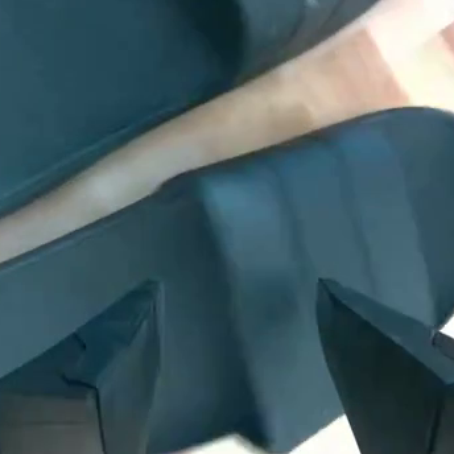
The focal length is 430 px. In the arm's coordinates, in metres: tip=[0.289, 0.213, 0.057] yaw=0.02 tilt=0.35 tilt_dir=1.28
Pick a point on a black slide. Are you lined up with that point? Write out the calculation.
Black slide: at (275, 213)
Going straight down, the gripper lands at: (236, 281)
Error right in the image: about 0.012 m
Error up in the image: about 0.022 m
Image right, in the arm's axes = (cos(yaw), sin(yaw)) = (cos(0.02), sin(0.02)) = (1.000, 0.020)
Image up, in the arm's axes = (-sin(yaw), cos(yaw)) = (-0.020, 1.000)
Move = error right * image right + error up * image up = 0.012 * (1.000, 0.020) + 0.022 * (-0.020, 1.000) = (0.012, 0.022) m
Target = tip + move = (0.289, 0.213) + (0.012, 0.022) = (0.301, 0.235) m
Distance to move = sqrt(0.012^2 + 0.022^2) = 0.025 m
Lined up (within 0.02 m)? 0.025 >= 0.02, so no
